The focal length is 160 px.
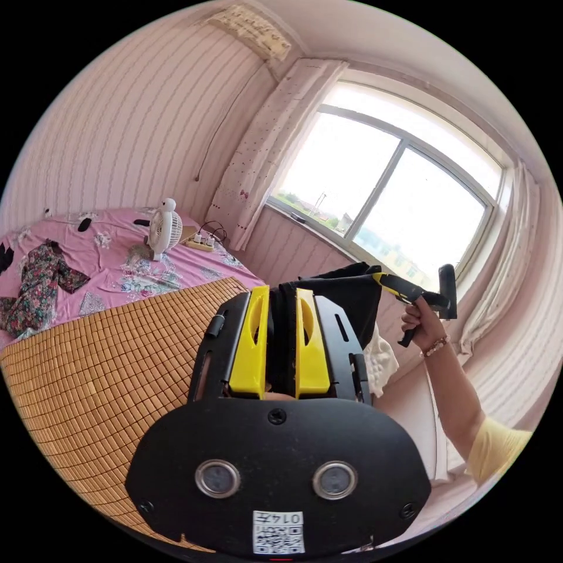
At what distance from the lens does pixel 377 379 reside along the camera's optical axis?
0.487 m

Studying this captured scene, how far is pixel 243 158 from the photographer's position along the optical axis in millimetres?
1446

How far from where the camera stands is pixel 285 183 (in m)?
1.616

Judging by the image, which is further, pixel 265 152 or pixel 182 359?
pixel 265 152

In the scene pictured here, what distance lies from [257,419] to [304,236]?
4.937 feet

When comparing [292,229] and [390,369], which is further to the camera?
[292,229]

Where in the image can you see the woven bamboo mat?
(105, 363)

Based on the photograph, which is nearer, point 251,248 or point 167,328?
point 167,328

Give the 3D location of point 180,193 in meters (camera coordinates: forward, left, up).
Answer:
(1.360, 1.097, 0.969)

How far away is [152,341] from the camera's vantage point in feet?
1.448

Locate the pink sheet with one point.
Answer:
[117, 264]

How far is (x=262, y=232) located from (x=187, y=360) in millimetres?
1411

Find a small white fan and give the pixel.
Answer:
[163,229]

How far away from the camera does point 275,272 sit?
166.1 centimetres

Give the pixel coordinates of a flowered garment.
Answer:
(32, 281)

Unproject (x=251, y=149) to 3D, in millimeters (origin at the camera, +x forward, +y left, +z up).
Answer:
(1394, 369, 1473)

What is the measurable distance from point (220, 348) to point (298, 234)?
1.499 m

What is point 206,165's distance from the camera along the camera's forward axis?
1.348m

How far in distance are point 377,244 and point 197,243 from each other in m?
1.479

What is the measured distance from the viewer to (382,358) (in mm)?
532

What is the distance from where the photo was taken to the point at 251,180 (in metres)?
1.479
